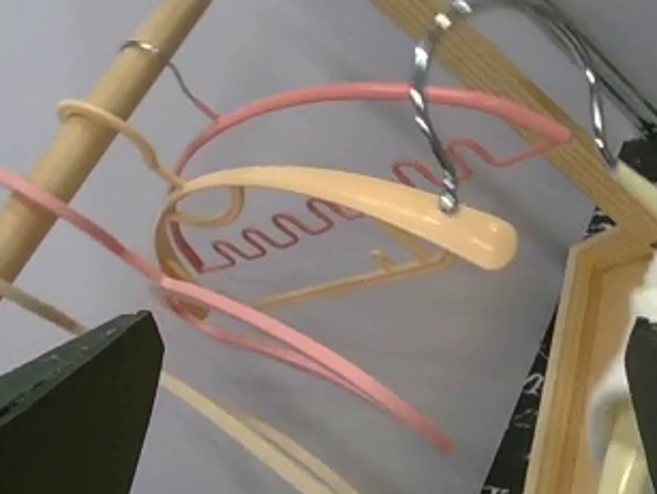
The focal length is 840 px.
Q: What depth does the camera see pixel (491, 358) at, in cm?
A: 95.0
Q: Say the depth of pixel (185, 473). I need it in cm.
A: 76.5
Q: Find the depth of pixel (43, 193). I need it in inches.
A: 18.2
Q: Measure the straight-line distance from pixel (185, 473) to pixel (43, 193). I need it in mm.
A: 383
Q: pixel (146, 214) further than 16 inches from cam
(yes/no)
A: Yes
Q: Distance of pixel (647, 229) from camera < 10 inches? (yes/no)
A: No
